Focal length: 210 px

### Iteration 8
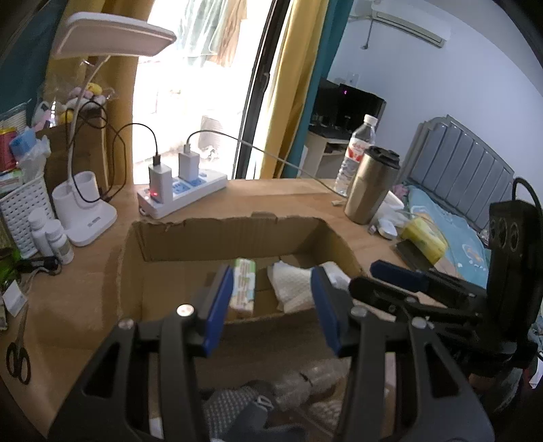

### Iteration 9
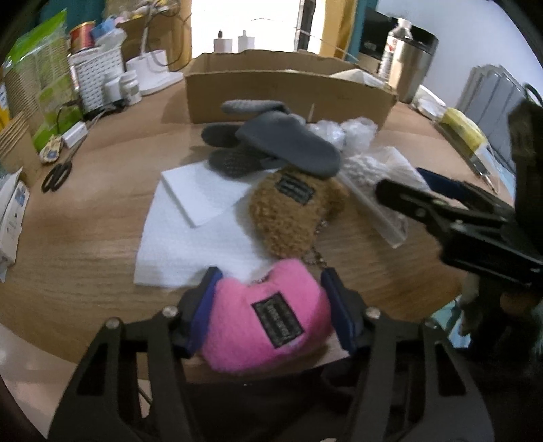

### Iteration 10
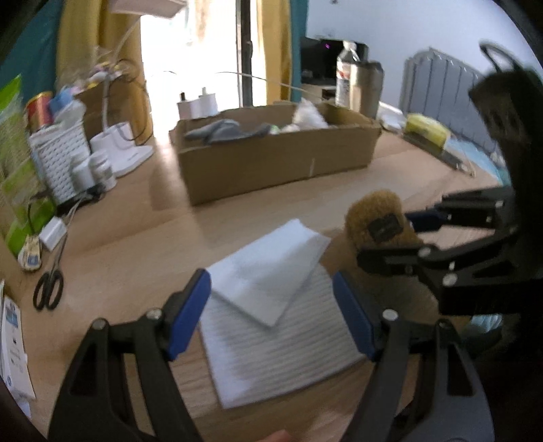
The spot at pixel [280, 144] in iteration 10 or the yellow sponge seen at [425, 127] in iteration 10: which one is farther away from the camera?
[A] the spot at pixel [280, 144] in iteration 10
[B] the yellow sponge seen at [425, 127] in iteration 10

[B] the yellow sponge seen at [425, 127] in iteration 10

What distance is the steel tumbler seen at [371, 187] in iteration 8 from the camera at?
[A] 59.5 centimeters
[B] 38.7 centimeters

[B] 38.7 centimeters

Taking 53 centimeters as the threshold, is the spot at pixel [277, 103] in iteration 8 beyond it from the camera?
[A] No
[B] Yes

[B] Yes

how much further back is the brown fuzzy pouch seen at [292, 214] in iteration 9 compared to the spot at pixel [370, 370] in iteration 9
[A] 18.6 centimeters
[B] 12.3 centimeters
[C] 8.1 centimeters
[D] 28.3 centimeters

[C] 8.1 centimeters

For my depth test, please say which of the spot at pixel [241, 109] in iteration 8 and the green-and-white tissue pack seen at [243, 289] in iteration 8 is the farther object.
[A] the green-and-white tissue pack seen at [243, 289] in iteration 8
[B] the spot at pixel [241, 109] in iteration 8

[B] the spot at pixel [241, 109] in iteration 8

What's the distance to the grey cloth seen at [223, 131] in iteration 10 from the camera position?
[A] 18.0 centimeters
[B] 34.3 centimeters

[A] 18.0 centimeters

